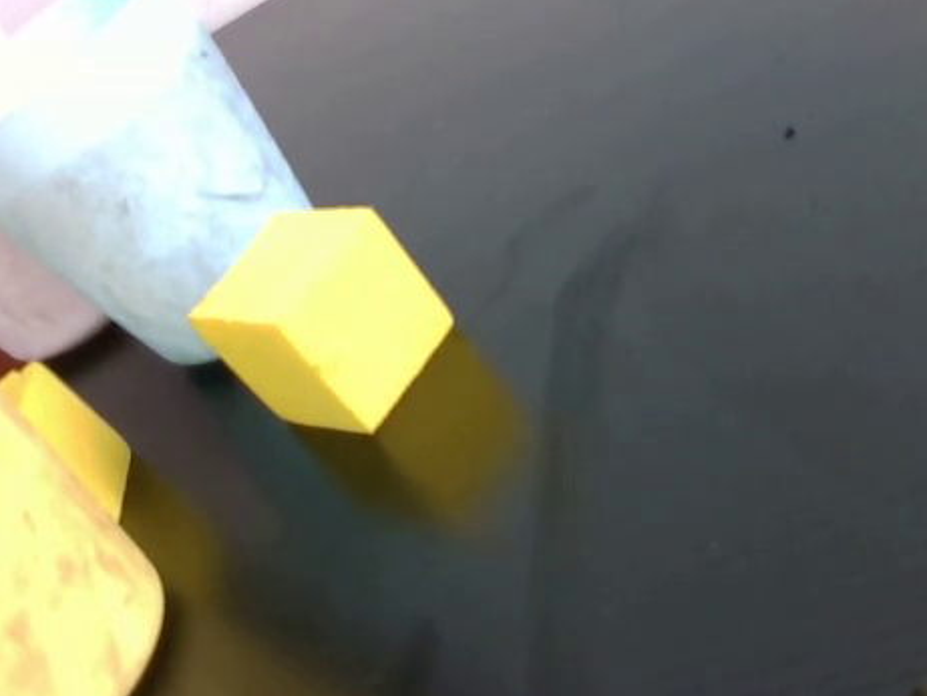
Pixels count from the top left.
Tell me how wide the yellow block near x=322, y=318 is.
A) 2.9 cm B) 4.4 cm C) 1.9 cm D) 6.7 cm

B

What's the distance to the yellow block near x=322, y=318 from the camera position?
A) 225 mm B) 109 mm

A

